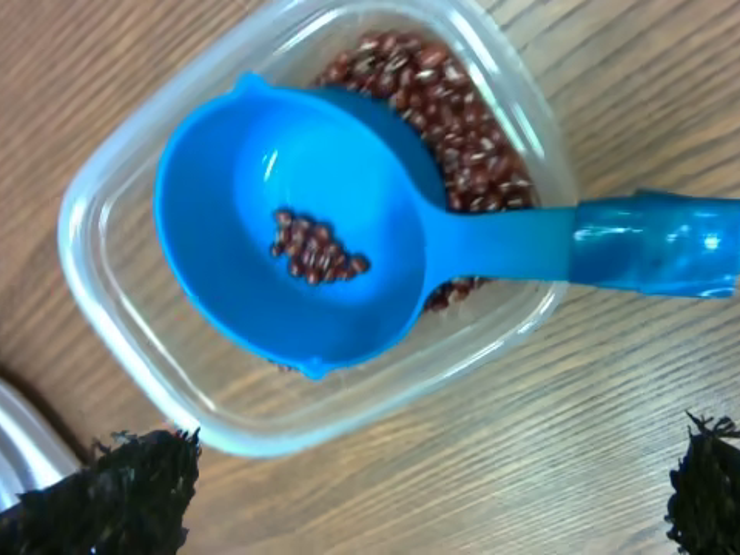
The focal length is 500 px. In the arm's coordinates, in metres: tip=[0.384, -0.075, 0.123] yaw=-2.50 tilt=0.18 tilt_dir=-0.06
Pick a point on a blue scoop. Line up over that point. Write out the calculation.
Blue scoop: pixel (310, 151)
Where the gripper would land: (469, 334)
Gap right in the picture ≈ -0.061 m
Gap up in the picture ≈ 0.049 m
Picture right, in the arm's axes = (cos(yaw), sin(yaw)) = (cos(-2.50), sin(-2.50)) = (-0.801, -0.598)
Picture up, in the arm's axes = (-sin(yaw), cos(yaw)) = (0.598, -0.801)
Move = gap right × picture right + gap up × picture up = -0.061 × (-0.801, -0.598) + 0.049 × (0.598, -0.801) = (0.078, -0.003) m
New position = tip + move = (0.384, -0.075) + (0.078, -0.003) = (0.462, -0.078) m
Length of the move = √(0.078² + (-0.003)²) = 0.078 m
Already lined up (within 0.02 m)? 0.078 ≥ 0.02, so no
